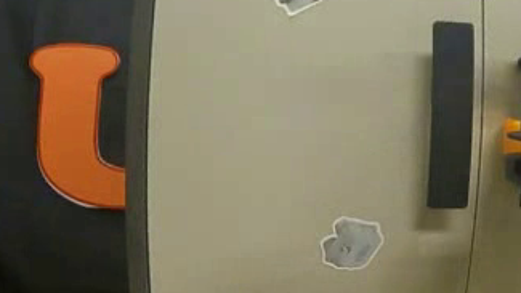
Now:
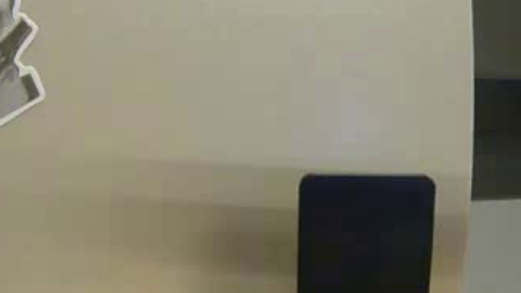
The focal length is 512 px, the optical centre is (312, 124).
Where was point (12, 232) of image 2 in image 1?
[303, 57]
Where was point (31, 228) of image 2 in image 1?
[313, 54]
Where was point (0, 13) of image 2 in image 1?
out of view
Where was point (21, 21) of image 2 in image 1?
out of view
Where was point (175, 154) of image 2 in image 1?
[378, 25]
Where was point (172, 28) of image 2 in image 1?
out of view
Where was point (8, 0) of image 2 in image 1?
out of view
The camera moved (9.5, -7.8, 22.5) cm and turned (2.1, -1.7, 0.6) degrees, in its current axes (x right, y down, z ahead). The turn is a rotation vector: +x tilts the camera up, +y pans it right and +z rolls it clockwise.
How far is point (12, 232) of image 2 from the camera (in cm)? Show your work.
Match in image 1: (303, 57)
Lens distortion: too large to triangulate
Estimated depth ≈ 13.3 cm
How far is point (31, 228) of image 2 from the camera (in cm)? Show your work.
Match in image 1: (313, 54)
Lens distortion: too large to triangulate
Estimated depth ≈ 13.4 cm
